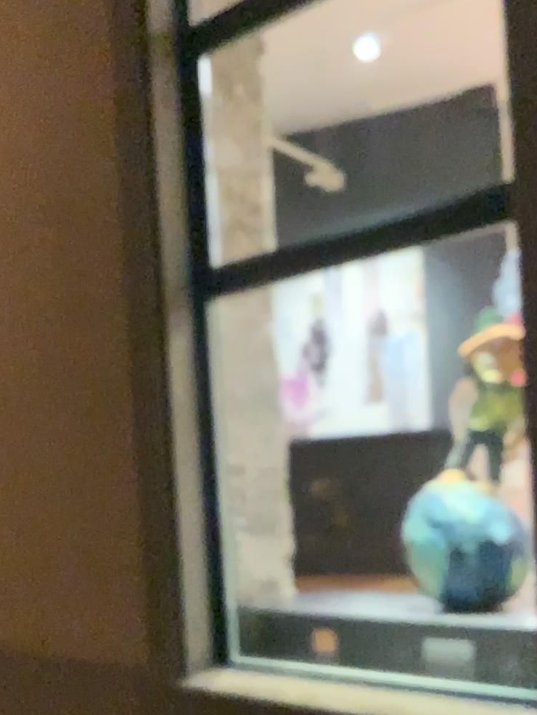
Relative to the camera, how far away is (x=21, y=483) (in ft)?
15.6

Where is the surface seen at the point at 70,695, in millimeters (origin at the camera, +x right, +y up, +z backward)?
(-767, -1305, -4452)

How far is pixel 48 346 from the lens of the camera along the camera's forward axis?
15.1ft

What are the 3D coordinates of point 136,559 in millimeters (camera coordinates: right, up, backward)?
(-472, -717, -4139)

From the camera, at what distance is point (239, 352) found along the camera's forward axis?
4504 millimetres

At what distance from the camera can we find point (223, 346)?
4403 millimetres

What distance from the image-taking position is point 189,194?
4.21 m

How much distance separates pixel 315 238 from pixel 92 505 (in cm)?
132

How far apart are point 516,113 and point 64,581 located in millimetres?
2529

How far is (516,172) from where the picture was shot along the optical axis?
9.72ft

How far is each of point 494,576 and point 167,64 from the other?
2.09 metres

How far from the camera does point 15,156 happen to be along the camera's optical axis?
480 cm

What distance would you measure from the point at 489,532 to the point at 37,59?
2573 millimetres

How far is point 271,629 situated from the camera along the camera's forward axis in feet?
13.5

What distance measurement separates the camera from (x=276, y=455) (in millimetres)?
4701

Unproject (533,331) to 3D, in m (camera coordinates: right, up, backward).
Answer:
(0.64, 0.06, -2.92)
